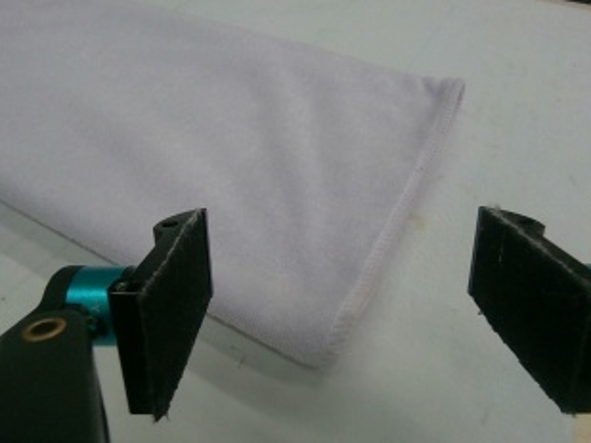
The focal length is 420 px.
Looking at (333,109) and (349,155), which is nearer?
(349,155)

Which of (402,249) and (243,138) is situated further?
(243,138)

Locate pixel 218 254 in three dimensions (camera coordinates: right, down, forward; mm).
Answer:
(-32, 14, 174)

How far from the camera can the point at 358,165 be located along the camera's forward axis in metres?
0.21

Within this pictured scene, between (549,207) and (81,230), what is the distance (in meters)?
0.21

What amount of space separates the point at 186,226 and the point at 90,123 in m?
0.18

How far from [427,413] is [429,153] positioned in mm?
134

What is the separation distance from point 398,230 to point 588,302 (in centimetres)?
11.7

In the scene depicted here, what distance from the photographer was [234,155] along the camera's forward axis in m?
0.22

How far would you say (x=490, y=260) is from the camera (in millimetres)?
93

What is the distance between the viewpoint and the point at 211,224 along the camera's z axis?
185mm

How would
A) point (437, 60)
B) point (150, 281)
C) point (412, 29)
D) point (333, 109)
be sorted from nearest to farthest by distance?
point (150, 281) < point (333, 109) < point (437, 60) < point (412, 29)

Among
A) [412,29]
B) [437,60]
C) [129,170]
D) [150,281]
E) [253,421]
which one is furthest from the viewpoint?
[412,29]

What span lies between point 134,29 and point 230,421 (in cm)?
30.7

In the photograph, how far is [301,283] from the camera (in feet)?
0.54

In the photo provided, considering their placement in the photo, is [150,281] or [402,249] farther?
[402,249]

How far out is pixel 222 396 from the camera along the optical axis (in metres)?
0.14

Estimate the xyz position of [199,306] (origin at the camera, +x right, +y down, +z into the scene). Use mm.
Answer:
(-22, 20, 96)

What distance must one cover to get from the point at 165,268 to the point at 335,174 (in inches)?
5.53

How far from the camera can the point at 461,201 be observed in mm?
195

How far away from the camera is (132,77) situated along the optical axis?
0.27 metres

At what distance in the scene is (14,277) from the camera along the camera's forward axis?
0.544 ft

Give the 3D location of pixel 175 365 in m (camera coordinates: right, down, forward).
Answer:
(-0.023, 0.028, 0.081)
